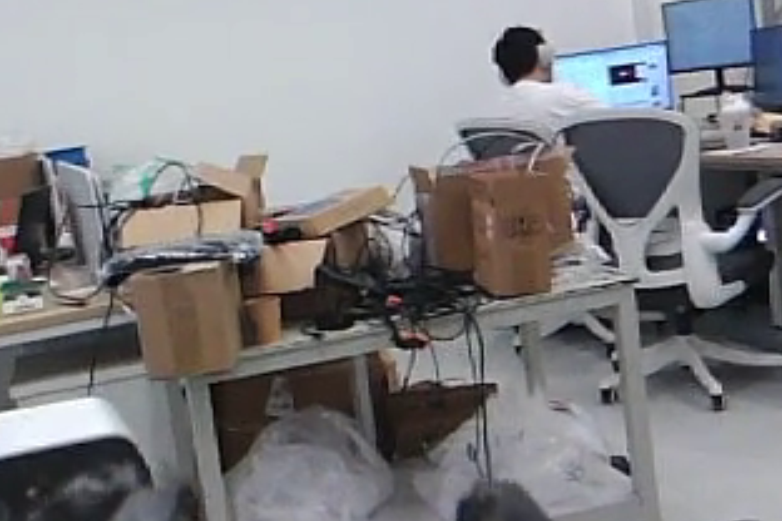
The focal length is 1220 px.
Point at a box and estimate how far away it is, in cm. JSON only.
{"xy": [189, 309], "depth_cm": 227.5}
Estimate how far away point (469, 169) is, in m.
2.621
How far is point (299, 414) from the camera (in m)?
2.827
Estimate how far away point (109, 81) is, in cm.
421.6
